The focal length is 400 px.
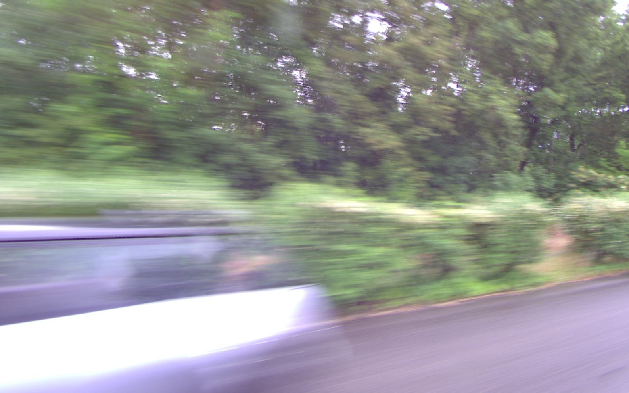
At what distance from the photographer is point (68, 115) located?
31.7 feet

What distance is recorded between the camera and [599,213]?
8980 mm

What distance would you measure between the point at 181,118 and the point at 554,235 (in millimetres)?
17781

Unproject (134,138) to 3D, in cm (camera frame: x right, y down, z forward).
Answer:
(-473, -147, 1047)

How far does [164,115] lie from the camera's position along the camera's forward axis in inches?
405

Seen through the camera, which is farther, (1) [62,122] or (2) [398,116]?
(2) [398,116]

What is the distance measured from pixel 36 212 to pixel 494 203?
690cm

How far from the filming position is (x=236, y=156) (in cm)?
1190

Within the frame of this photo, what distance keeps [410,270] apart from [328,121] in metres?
8.86

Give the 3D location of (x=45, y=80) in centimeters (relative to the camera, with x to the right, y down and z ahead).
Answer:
(-660, -273, 983)

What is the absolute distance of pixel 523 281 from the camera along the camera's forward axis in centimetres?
772

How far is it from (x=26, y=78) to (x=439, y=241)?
9877 mm

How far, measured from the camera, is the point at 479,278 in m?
7.26

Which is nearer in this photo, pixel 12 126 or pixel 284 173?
pixel 12 126

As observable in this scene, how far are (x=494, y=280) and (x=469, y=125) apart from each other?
14.4 meters

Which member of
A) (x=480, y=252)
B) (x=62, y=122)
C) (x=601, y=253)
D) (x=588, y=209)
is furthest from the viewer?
(x=601, y=253)

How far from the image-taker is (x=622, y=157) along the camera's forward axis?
24.5 metres

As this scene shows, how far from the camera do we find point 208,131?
34.8ft

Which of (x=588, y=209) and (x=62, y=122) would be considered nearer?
(x=588, y=209)

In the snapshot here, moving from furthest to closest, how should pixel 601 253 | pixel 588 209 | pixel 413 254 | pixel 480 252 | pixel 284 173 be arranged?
pixel 284 173
pixel 601 253
pixel 588 209
pixel 480 252
pixel 413 254

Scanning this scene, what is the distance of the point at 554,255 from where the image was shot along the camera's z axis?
9.01 meters

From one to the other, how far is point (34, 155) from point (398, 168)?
10617mm

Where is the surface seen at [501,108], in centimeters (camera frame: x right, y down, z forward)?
(731, -330, 1550)
